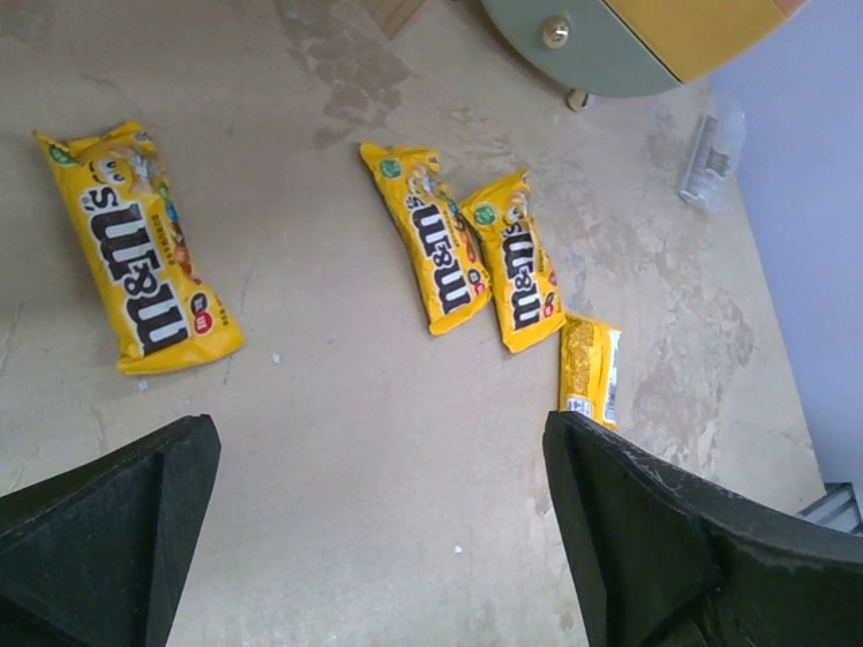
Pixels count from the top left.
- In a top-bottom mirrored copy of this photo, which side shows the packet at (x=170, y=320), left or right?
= left
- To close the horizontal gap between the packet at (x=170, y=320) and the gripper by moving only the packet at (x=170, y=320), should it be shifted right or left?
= right
